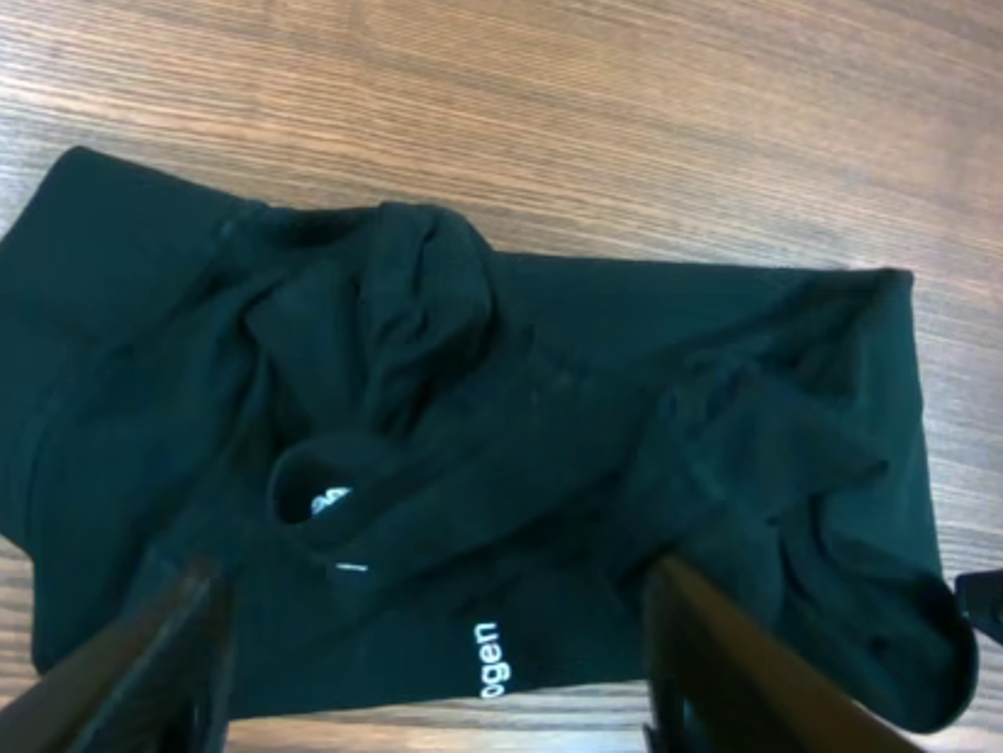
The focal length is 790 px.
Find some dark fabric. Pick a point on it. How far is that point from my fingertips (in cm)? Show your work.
Where the fingertips would meet: pixel (437, 595), depth ≈ 9.5 cm
Dark fabric: pixel (208, 354), depth ≈ 26.7 cm
Forward = object depth − fingertip depth = 26.7 − 9.5 = 17.2 cm
Right of the fingertips ≈ -7.9 cm
Down from the fingertips ≈ -2.1 cm
Straight-line distance = √(forward² + right² + down²) = √(17.2² + (-7.9)² + (-2.1)²) = 19.0 cm
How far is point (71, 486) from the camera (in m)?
0.254
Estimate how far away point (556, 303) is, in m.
0.342
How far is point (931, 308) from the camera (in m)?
0.417
